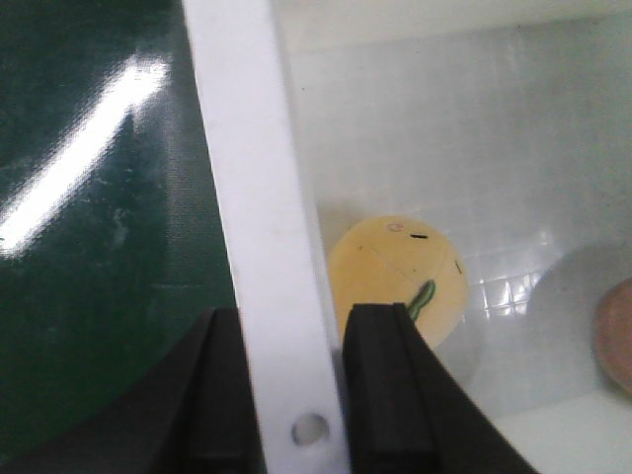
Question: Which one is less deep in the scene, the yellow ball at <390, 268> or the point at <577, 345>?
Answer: the yellow ball at <390, 268>

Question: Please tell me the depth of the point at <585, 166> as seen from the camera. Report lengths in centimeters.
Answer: 34.1 cm

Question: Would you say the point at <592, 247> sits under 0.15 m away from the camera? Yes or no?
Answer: no

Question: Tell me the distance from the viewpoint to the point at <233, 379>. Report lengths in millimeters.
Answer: 87 mm

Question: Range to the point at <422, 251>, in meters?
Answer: 0.245 m

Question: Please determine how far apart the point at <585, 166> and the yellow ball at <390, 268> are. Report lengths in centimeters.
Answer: 19.5 cm

